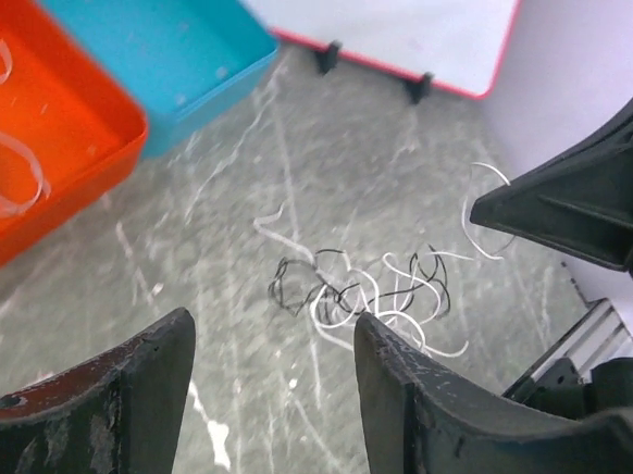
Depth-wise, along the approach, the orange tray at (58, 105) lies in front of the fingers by 268 millimetres.
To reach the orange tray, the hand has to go left.
